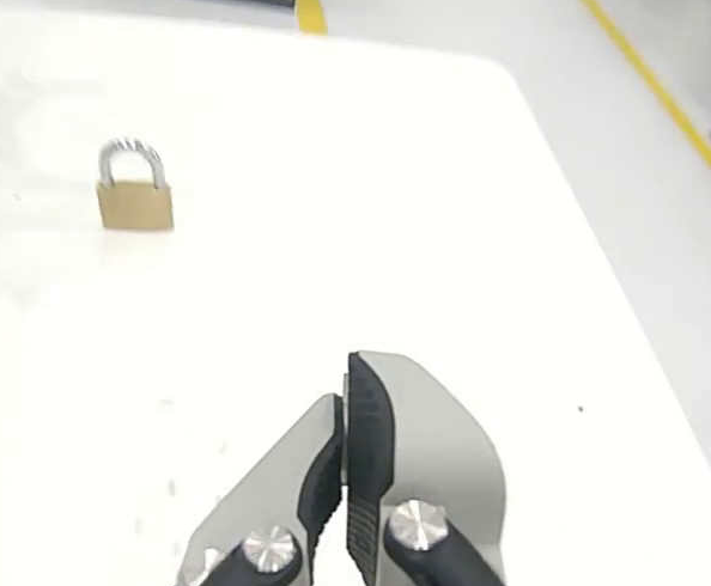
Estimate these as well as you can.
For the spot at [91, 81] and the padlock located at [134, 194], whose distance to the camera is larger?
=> the spot at [91, 81]
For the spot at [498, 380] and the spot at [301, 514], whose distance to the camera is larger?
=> the spot at [498, 380]
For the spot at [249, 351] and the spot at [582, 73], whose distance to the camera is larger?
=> the spot at [582, 73]
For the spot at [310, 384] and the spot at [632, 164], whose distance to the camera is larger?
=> the spot at [632, 164]
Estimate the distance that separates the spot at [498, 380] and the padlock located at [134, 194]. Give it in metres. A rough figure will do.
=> 0.26 m
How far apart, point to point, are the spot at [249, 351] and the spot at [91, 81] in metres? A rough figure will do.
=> 0.30 m
